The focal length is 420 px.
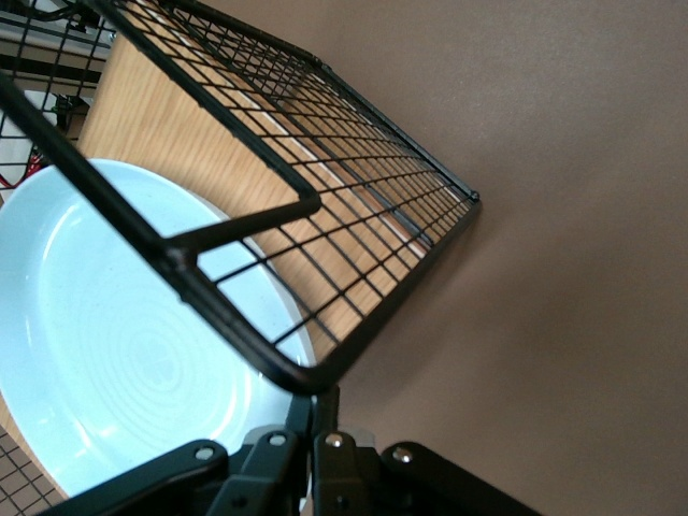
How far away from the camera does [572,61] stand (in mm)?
243

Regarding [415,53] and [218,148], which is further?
[415,53]

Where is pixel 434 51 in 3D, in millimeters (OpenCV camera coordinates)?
(58, -136, 270)

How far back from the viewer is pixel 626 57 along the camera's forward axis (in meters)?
0.23

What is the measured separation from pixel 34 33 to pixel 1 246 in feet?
0.68

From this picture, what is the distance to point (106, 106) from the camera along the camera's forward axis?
0.17 metres

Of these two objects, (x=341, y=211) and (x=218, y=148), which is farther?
(x=218, y=148)

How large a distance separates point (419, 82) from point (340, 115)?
2.40 inches

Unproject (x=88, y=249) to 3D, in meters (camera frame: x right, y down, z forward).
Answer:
(-0.119, -0.004, 0.190)

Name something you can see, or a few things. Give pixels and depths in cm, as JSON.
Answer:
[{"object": "pale blue plate", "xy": [109, 344], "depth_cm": 20.4}]

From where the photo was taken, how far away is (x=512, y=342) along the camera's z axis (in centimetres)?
29.7

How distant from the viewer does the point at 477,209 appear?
0.27 meters

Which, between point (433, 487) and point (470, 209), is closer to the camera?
point (433, 487)

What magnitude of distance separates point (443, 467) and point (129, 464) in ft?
0.60

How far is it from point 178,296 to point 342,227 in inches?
2.09

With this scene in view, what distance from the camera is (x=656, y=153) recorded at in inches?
9.35

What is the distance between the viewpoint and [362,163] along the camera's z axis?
0.548 feet

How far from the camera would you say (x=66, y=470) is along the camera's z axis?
0.21 m
